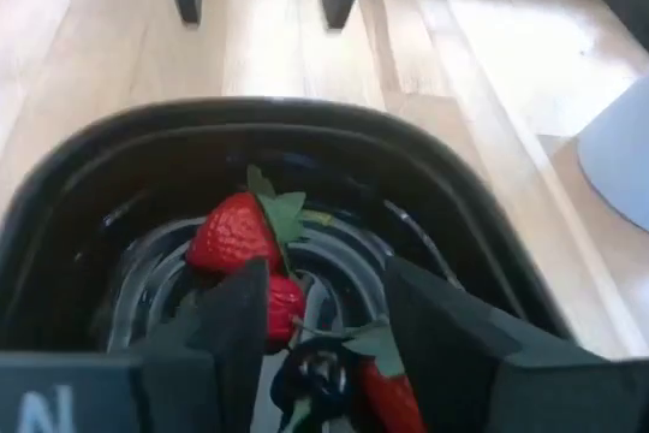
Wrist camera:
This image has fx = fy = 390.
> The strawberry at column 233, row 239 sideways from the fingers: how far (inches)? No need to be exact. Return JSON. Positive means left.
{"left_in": 1}
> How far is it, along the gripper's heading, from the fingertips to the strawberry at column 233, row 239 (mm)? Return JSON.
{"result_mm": 31}
